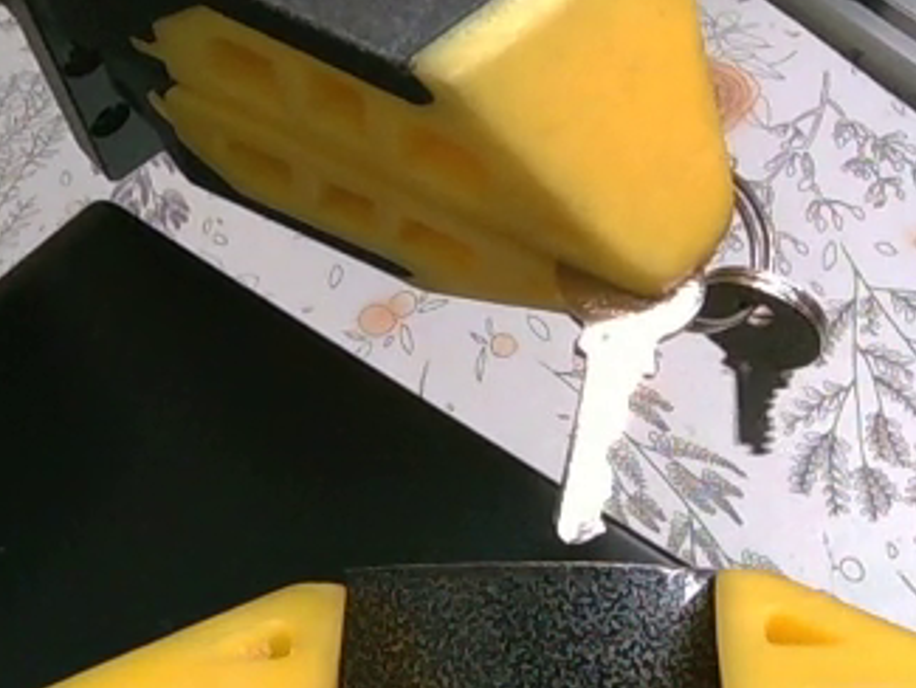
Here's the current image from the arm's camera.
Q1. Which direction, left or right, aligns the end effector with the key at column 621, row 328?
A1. Right.

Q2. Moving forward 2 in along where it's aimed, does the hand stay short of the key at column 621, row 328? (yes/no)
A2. No.

